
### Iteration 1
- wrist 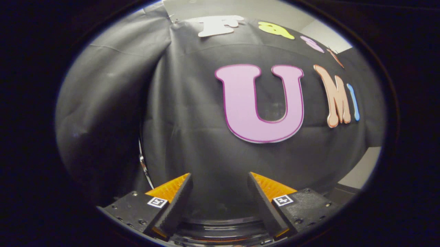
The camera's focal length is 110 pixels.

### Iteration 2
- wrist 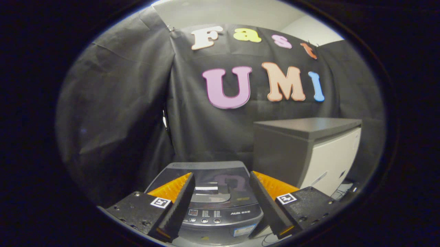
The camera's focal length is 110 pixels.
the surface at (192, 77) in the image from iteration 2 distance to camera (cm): 53.2
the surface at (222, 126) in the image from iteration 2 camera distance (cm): 56.6
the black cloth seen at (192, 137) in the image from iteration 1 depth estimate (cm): 34.0
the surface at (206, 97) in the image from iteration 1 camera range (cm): 34.5
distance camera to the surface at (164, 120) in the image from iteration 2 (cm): 49.8
